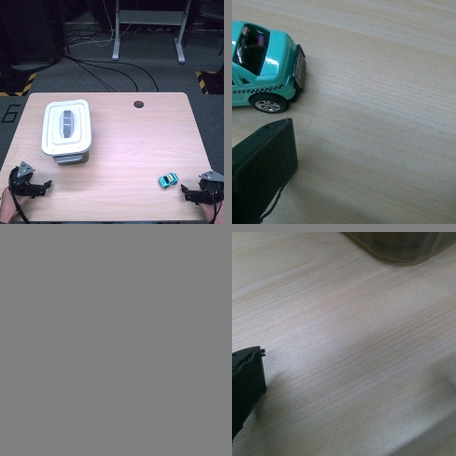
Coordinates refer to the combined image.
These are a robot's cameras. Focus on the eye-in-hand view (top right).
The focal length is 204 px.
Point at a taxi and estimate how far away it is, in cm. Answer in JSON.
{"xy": [237, 68], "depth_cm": 8.4}
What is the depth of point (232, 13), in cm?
14.8
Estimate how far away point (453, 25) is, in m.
0.139
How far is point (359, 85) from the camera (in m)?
0.117
